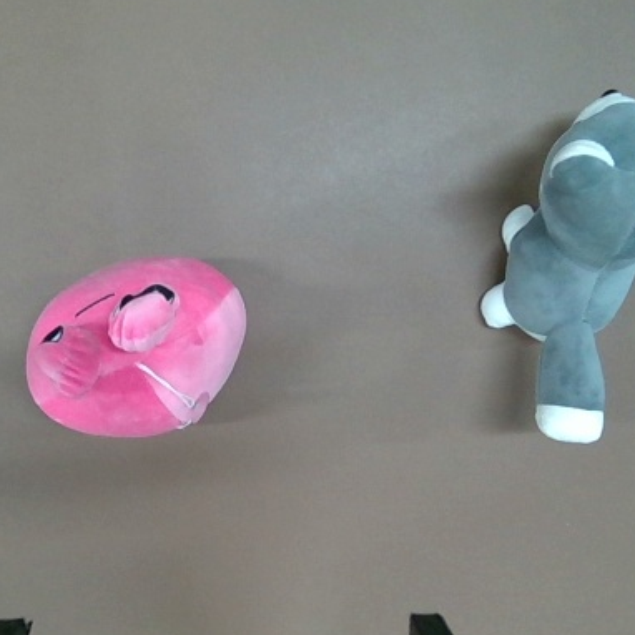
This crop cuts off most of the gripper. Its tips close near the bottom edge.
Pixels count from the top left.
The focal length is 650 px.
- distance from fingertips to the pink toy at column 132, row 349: 299 mm
